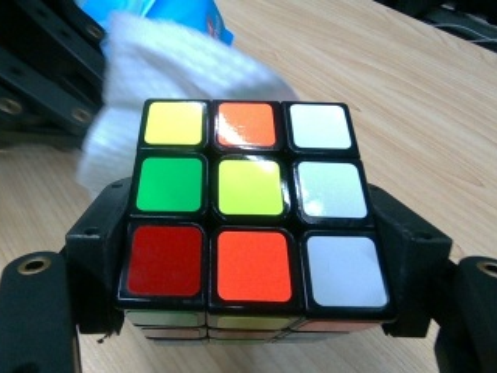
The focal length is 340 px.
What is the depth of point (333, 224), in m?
0.076
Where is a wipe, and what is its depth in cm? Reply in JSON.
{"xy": [168, 62], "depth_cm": 12.0}
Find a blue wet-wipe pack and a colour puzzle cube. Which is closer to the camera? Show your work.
Blue wet-wipe pack: at (205, 17), depth ≈ 23.3 cm
Colour puzzle cube: at (253, 263), depth ≈ 7.1 cm
Comparison: 7.1 < 23.3
Closer: colour puzzle cube
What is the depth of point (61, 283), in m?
0.062
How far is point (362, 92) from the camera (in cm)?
28.6
